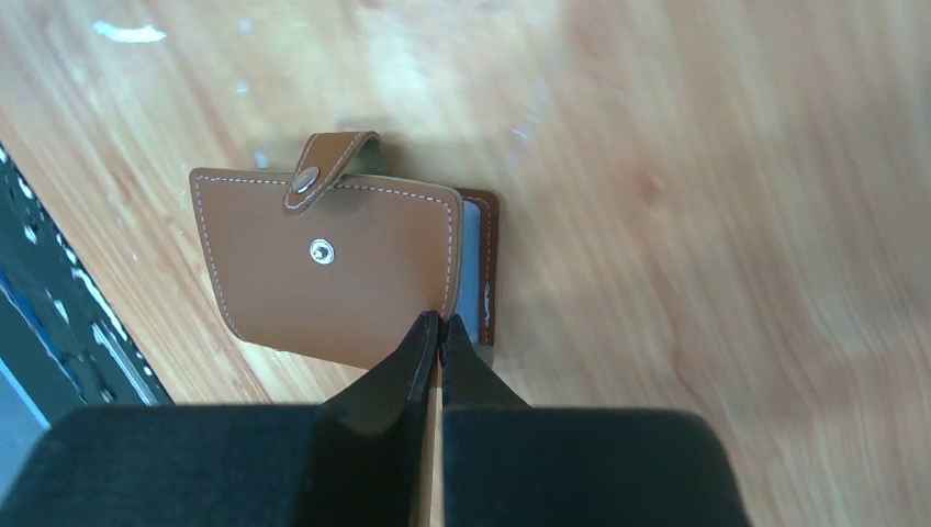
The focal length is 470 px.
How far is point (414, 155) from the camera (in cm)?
16.0
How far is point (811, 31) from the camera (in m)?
0.114
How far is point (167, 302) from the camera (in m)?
0.229
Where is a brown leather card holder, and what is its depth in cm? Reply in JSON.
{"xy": [331, 236], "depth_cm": 15.0}
